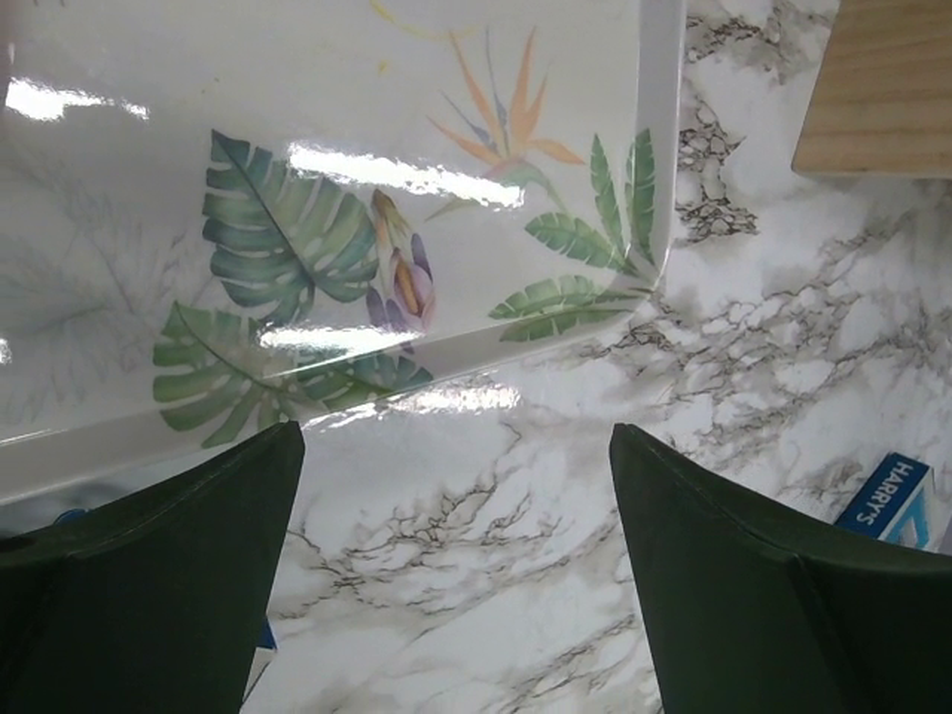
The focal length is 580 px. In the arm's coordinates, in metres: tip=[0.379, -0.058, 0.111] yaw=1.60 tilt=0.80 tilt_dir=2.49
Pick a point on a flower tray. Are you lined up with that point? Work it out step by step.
Flower tray: pixel (298, 223)
Where the gripper would land if lowered straight down: (338, 360)
Gap right in the picture ~ -0.012 m
Gap up in the picture ~ 0.050 m
Picture right, in the arm's axes = (cos(yaw), sin(yaw)) = (cos(1.60), sin(1.60)) = (-0.029, 1.000)
Picture up, in the arm's axes = (-sin(yaw), cos(yaw)) = (-1.000, -0.029)
Move = gap right * picture right + gap up * picture up = -0.012 * (-0.029, 1.000) + 0.050 * (-1.000, -0.029) = (-0.050, -0.013) m
Target = tip + move = (0.379, -0.058) + (-0.050, -0.013) = (0.329, -0.071) m
Length of the move = sqrt((-0.050)**2 + (-0.013)**2) = 0.052 m
Lined up (within 0.02 m)? 0.052 >= 0.02, so no
